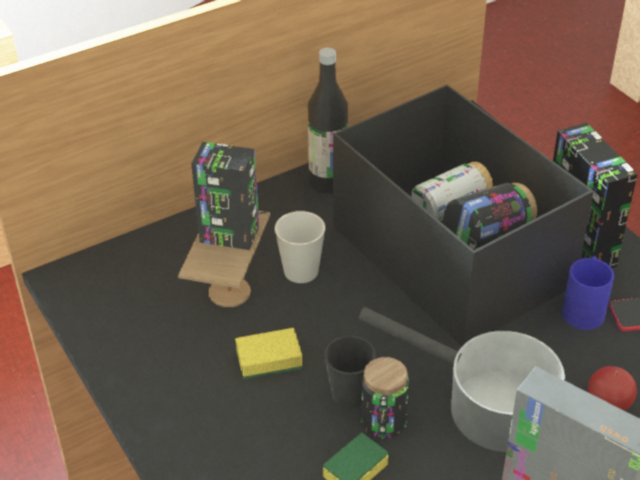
### Measure how far the jar at pixel (384, 398) and the sponge at pixel (356, 460) are from each other.
roughly 10 cm

### Relative to the sponge at pixel (356, 460), how far back does the bottle at pixel (325, 122) sit?
roughly 40 cm

### The jar at pixel (384, 398) is how far from the camera?
roughly 173 cm

### How much distance lies between the bottle at pixel (325, 122) and pixel (20, 238), point to point?
roughly 59 cm

